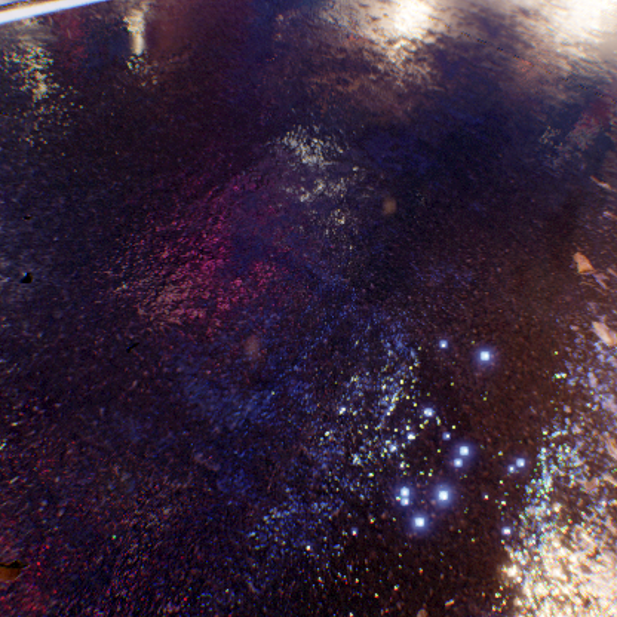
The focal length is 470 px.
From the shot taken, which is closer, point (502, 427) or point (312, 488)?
point (312, 488)

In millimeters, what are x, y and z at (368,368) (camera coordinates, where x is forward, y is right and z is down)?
(2257, 288, 273)

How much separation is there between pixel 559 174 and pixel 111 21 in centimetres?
392

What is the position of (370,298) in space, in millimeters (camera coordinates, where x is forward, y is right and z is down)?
(2521, 334, -61)

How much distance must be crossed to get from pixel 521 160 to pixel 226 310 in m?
2.90

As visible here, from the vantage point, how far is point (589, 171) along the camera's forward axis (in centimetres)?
392

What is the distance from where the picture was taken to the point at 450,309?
102 inches

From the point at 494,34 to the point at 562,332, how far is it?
188 inches

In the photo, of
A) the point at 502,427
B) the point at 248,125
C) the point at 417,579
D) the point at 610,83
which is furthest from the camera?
the point at 610,83

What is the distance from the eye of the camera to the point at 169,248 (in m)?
2.46

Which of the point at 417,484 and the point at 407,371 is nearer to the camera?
the point at 417,484

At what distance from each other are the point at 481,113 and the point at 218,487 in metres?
3.90

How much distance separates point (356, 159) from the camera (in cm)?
329

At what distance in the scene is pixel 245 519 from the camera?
1.77m

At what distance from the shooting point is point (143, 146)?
2906mm

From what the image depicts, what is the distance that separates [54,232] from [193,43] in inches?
93.6

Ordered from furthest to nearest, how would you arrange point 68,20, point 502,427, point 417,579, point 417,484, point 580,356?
point 68,20
point 580,356
point 502,427
point 417,484
point 417,579

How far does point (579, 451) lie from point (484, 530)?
26.4 inches

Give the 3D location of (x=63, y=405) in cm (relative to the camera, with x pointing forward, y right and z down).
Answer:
(189, -93, 36)

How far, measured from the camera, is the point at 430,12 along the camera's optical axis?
564 cm

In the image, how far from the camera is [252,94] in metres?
3.55

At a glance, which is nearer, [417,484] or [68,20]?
[417,484]

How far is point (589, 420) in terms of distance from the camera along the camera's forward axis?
7.64ft
